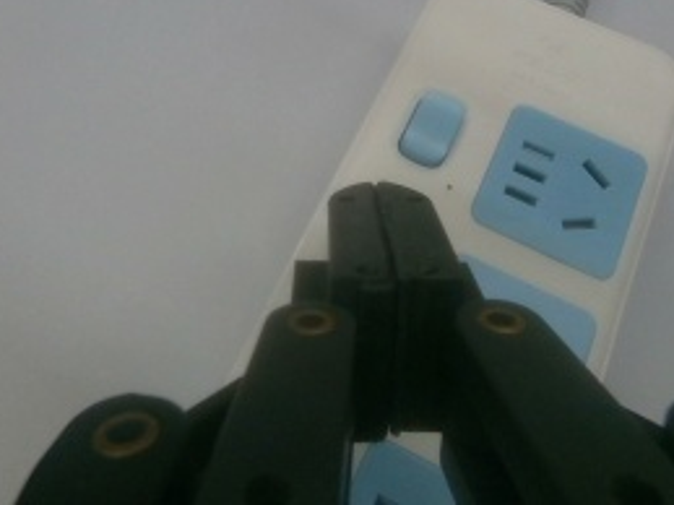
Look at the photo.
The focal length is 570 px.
Moving the blue switch horizontally to reach the white power strip: right or left?
A: left B: right
B: right
Assess: is the blue switch too wide for a finger spread of 30mm?
A: Yes B: No
B: No
